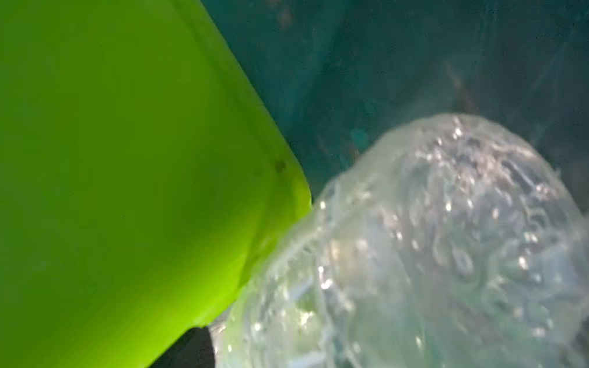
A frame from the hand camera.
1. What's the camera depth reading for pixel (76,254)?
138 mm.
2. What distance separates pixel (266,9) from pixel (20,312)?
112 mm.
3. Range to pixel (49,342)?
132 mm.
